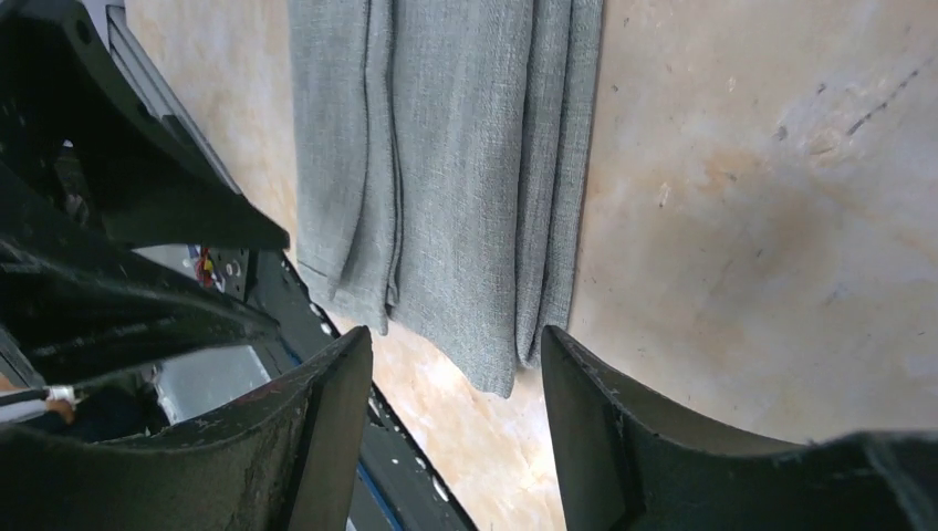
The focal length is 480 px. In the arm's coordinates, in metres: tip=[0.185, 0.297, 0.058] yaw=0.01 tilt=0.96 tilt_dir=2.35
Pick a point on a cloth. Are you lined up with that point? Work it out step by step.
Cloth: pixel (444, 85)
Spot straight below the gripper: (537, 305)
Error right in the image ≈ -0.046 m
Error up in the image ≈ 0.081 m
Image right, in the arm's axes = (cos(yaw), sin(yaw)) = (cos(0.01), sin(0.01)) = (1.000, 0.010)
Image up, in the arm's axes = (-sin(yaw), cos(yaw)) = (-0.010, 1.000)
Move = error right * image right + error up * image up = -0.046 * (1.000, 0.010) + 0.081 * (-0.010, 1.000) = (-0.047, 0.081) m
Target = tip + move = (0.185, 0.297) + (-0.047, 0.081) = (0.138, 0.378) m
Length of the move = sqrt((-0.047)^2 + 0.081^2) = 0.094 m
Lined up (within 0.02 m)? 0.094 >= 0.02, so no
